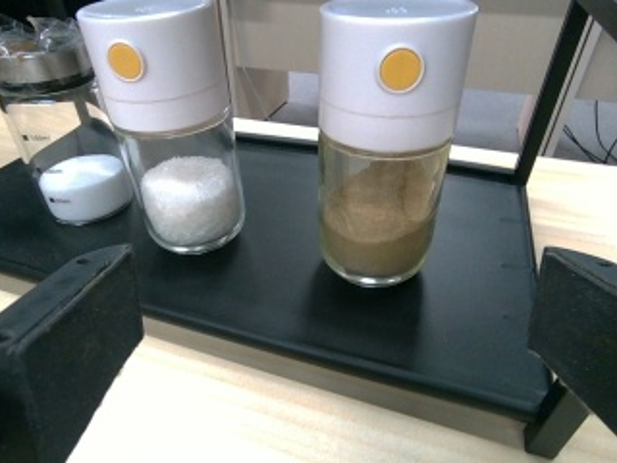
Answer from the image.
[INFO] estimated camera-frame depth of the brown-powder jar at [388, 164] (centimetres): 17.3
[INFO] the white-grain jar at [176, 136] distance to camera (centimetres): 19.3
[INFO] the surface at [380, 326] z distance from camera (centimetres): 20.4
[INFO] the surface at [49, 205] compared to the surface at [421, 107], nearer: surface at [421, 107]
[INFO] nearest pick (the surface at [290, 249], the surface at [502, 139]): surface at [290, 249]
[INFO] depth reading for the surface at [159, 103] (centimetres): 18.1
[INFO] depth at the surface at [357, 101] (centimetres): 16.0
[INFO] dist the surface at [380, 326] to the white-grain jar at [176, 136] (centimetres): 13.3
